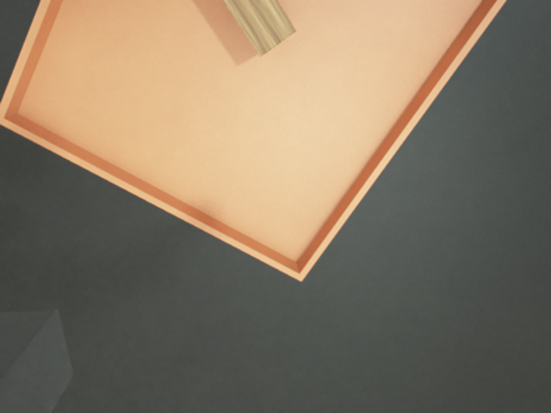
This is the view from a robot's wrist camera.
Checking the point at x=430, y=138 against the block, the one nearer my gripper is the block.
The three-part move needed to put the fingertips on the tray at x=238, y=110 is 3.7cm left, 0.0cm up and 28.2cm forward.
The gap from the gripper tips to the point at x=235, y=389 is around 41.1cm.
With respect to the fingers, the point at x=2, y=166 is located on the left.
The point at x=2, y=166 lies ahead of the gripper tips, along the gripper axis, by 28.1cm.
